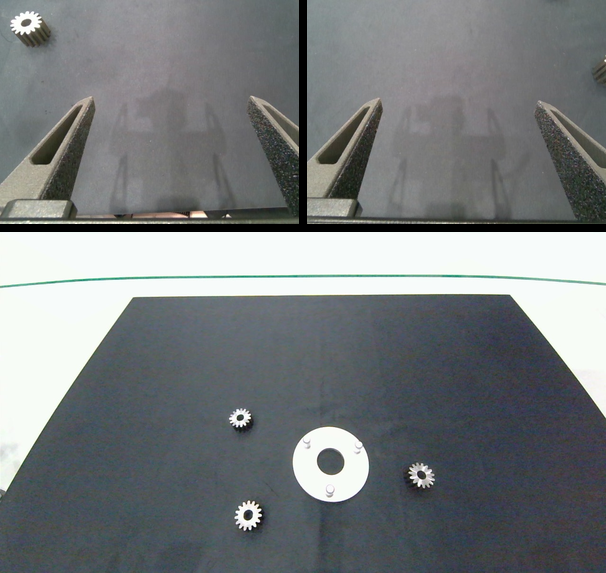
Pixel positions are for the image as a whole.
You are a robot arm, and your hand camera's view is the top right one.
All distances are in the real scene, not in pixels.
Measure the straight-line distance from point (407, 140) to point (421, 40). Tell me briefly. About 15.3 centimeters.
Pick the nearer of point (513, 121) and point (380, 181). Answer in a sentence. Point (380, 181) is closer.
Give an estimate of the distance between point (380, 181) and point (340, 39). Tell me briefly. Straight line: 21.8 centimeters.
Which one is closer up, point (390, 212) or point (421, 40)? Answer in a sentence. The nearer one is point (390, 212).
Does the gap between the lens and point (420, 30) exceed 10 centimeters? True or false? True
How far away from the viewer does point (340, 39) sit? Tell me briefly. 28.8 centimeters or so.
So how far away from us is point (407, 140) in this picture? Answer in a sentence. I'd estimate 23.7 centimeters.
